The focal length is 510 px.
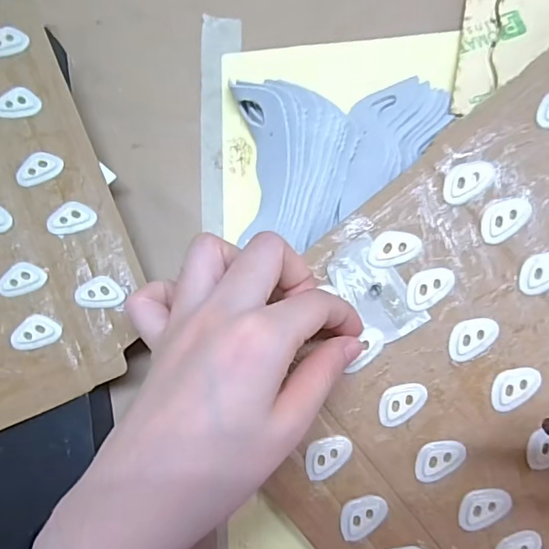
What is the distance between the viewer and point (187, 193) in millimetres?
299

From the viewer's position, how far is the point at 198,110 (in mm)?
309

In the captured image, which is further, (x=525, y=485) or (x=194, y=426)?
(x=525, y=485)

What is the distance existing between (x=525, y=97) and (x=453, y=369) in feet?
0.441

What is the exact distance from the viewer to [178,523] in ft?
0.555

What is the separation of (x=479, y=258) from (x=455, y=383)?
0.202 ft

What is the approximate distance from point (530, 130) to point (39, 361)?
10.58 inches

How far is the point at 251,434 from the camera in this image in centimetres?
18.2

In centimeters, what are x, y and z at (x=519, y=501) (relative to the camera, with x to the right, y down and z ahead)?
(11.7, 11.0, 24.2)

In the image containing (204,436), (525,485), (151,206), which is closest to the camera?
(204,436)

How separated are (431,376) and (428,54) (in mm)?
177

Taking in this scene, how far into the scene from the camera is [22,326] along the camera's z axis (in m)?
0.259

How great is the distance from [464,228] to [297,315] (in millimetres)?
111

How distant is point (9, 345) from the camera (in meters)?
0.257

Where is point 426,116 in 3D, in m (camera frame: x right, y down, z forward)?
(0.079, -0.081, 0.286)

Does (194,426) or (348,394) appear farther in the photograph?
(348,394)

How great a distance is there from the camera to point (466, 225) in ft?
0.852

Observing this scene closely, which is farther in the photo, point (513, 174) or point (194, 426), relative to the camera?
point (513, 174)

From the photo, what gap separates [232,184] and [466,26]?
152mm

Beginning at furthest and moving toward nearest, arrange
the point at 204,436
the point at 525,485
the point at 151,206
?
the point at 151,206 > the point at 525,485 > the point at 204,436

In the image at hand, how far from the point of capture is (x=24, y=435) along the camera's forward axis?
25.2 cm

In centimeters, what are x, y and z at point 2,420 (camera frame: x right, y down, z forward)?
(-14.1, 7.6, 25.2)

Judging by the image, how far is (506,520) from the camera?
0.240 m
